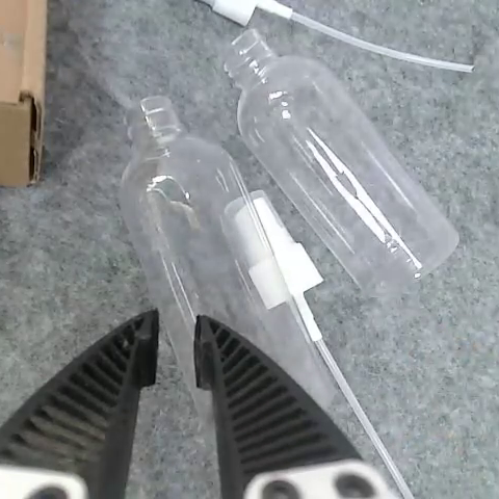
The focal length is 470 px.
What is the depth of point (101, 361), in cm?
10.9
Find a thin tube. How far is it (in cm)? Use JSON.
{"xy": [450, 67], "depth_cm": 24.7}
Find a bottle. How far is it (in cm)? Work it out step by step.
Pixel: (305, 129)
Endpoints: (235, 40), (421, 275)
Size in pixels = √((421 - 235)² + (275 - 40)²) = 300 px
Real size ≈ 13.1 cm
Depth = focal length · real size / size in pixels = 470 · 13.1 / 300 = 20.5 cm
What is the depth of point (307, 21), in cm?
22.4
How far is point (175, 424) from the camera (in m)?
0.155
